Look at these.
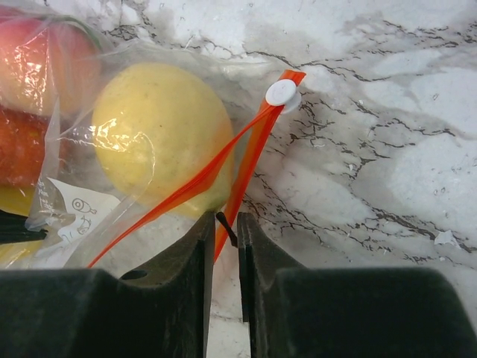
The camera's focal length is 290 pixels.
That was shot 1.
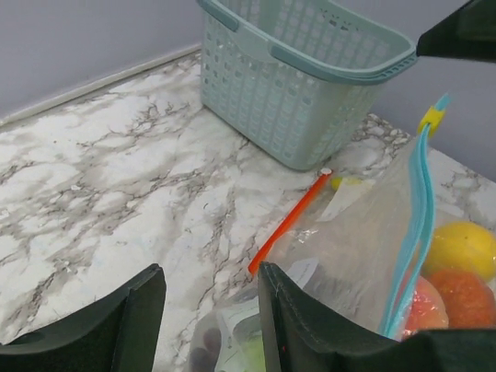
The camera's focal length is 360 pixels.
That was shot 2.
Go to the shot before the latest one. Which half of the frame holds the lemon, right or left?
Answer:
left
